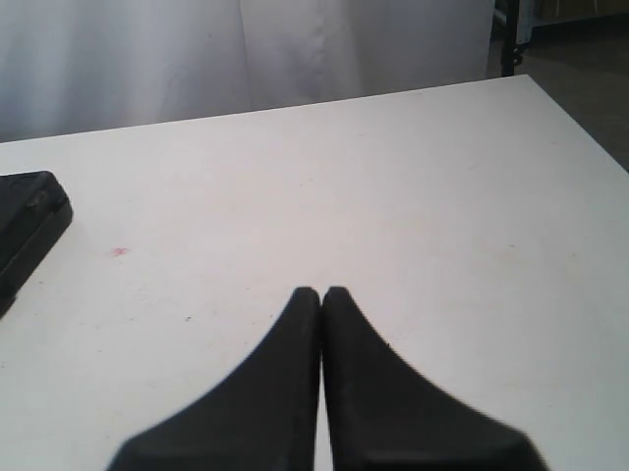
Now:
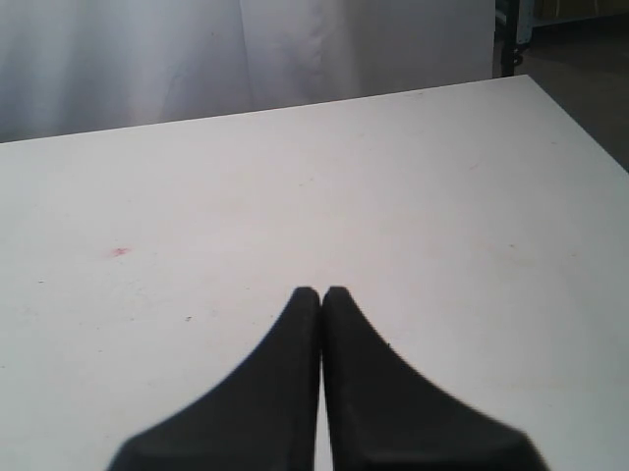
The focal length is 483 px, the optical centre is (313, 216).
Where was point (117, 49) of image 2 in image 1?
[116, 49]
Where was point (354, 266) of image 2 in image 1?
[354, 266]
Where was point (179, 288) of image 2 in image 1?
[178, 289]
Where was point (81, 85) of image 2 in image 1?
[80, 85]
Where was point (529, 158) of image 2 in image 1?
[530, 158]
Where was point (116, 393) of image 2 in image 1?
[115, 394]
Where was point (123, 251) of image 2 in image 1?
[122, 251]
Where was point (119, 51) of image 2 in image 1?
[118, 51]
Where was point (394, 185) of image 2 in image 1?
[394, 185]
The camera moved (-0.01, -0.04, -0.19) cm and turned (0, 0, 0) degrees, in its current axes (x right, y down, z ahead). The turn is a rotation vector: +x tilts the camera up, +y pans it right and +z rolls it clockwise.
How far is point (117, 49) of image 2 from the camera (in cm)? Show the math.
Match in image 1: (116, 49)
Lens distortion: small
With the camera's turn undone = (116, 49) rotated by (0, 0, 0) degrees = (116, 49)
Parallax in x = 116 - 117 = -1 px, too small to triangulate
Depth: about 79.9 cm
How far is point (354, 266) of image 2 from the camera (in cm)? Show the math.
Match in image 1: (354, 266)
Lens distortion: small
With the camera's turn undone = (354, 266) rotated by (0, 0, 0) degrees = (354, 266)
Parallax in x = 354 - 354 = 0 px, too small to triangulate
Depth: about 39.5 cm
